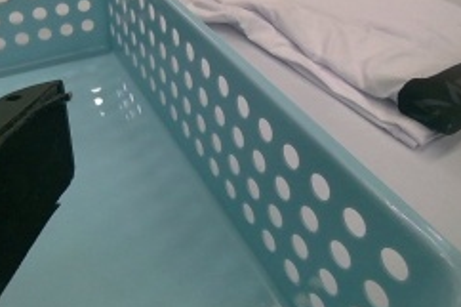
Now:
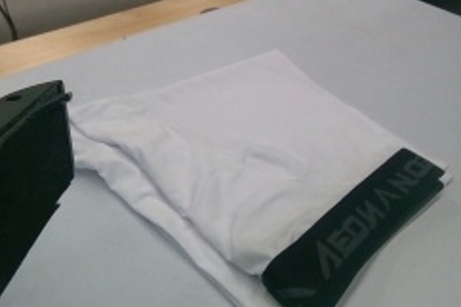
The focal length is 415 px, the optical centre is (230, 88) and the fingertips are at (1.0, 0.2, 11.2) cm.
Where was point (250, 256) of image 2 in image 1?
[384, 83]
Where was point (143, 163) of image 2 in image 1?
[278, 22]
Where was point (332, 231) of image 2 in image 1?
[459, 77]
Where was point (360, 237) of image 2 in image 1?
out of view
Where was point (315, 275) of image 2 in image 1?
[447, 98]
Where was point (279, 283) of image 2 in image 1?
[416, 95]
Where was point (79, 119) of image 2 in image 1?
out of view
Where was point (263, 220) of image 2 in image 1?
[392, 67]
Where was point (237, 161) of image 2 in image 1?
[362, 30]
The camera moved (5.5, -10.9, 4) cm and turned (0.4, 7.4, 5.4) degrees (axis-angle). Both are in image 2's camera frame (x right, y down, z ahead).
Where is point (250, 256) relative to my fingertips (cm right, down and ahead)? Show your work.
Same point in image 1: (384, 83)
Lens distortion: small
Without the rotation = (384, 83) rotated by (-0.4, -7.4, -5.4) degrees = (325, 75)
Shift in y = 75 - 256 = -181 px
Pixels from centre = 75 - 88 = -13 px
Depth = (focal length * move down - pixels from centre * move ahead) / shift = (415 * (-10.9) - (-13) * 4) / (-181) = (-4523.5 - (-52)) / (-181) = -4471.5 / (-181) = 24.7 cm
Right of the camera = (x - centre x) * depth / focal length = (250 - 230) * 24.7 / 415 = 1.2 cm
Down from the camera = (y - centre y) * depth / focal length = (256 - 88) * 24.7 / 415 = 10.0 cm
Offset = (right, down, depth) - fingertips = (1.2, 10.0, 24.7) - (1.0, 0.2, 11.2) = (0.2, 9.8, 13.5) cm
If I closed now, would that point be between the fingertips? no
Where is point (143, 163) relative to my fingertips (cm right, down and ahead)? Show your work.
Same point in image 1: (278, 22)
Lens distortion: small
Without the rotation = (278, 22) rotated by (-0.4, -7.4, -5.4) degrees = (218, 24)
Shift in y = 24 - 163 = -139 px
Pixels from centre = 24 - 88 = -64 px
Depth = (focal length * move down - pixels from centre * move ahead) / shift = (415 * (-10.9) - (-64) * 4) / (-139) = (-4523.5 - (-256)) / (-139) = -4267.5 / (-139) = 30.7 cm
Right of the camera = (x - centre x) * depth / focal length = (143 - 230) * 30.7 / 415 = -6.4 cm
Down from the camera = (y - centre y) * depth / focal length = (163 - 88) * 30.7 / 415 = 5.5 cm
Offset = (right, down, depth) - fingertips = (-6.4, 5.5, 30.7) - (1.0, 0.2, 11.2) = (-7.4, 5.3, 19.5) cm
If I closed now, would that point be between the fingertips? no
